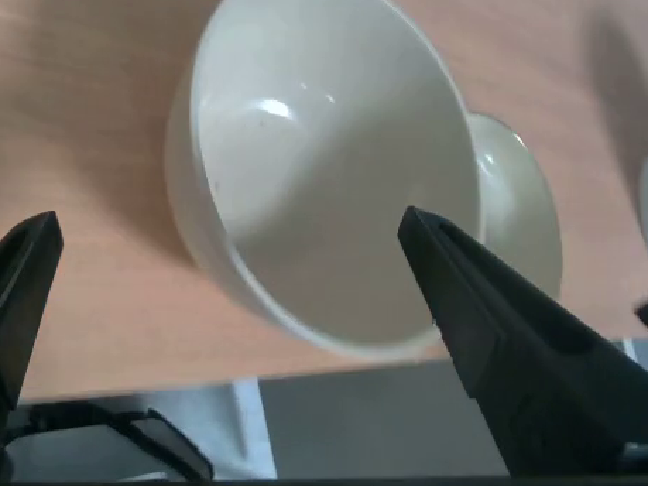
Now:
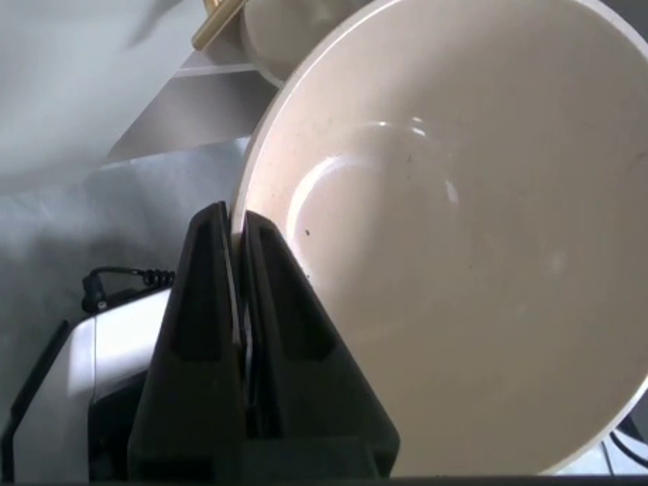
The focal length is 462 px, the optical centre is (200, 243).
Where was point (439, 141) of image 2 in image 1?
out of view
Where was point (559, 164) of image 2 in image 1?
out of view
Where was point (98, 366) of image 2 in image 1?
out of view
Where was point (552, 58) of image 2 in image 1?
out of view
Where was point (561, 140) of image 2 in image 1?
out of view
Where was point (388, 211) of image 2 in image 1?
out of view
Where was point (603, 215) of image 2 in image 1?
out of view
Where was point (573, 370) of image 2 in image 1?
out of view
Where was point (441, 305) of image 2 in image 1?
out of view
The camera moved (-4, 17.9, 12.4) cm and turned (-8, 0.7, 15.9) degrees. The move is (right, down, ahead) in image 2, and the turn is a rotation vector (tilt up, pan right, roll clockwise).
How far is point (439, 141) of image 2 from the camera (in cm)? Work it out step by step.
Match in image 1: out of view, so can't triangulate
Depth by eye ≈ 16.7 cm
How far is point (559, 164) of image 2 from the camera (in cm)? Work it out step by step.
Match in image 1: out of view, so can't triangulate
Depth by eye ≈ 15.1 cm
